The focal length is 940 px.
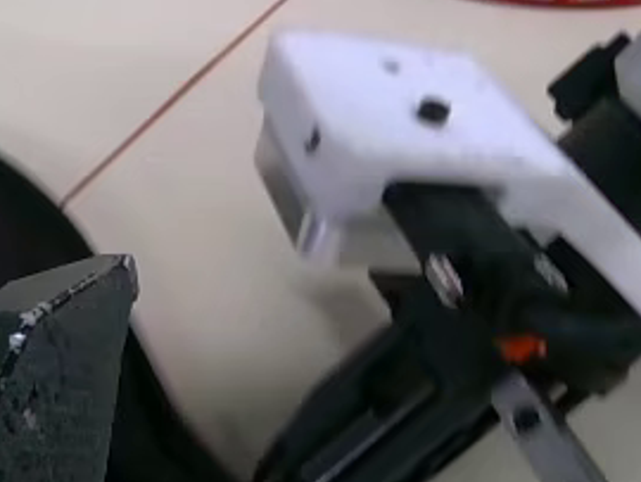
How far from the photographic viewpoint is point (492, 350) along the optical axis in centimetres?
18.7

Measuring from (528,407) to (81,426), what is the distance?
12.1cm

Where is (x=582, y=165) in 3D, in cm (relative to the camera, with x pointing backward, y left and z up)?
(-20.5, -5.8, 1.7)

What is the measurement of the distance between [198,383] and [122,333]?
163mm

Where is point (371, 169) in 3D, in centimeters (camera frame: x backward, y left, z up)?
(-15.9, -0.9, 1.2)

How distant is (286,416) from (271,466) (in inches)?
0.83

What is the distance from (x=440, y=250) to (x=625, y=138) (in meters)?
0.067

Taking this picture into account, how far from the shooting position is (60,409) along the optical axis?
80 mm

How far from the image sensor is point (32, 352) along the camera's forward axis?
0.074 m

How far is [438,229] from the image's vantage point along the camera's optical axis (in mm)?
158

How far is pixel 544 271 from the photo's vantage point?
170 millimetres

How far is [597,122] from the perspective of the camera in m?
0.207

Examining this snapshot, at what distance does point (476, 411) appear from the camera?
7.88 inches

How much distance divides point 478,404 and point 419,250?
0.053 metres

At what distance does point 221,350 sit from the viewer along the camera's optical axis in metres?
0.265

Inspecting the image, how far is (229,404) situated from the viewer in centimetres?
25.5

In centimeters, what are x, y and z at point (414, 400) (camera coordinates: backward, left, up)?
(-20.6, -2.1, -3.5)
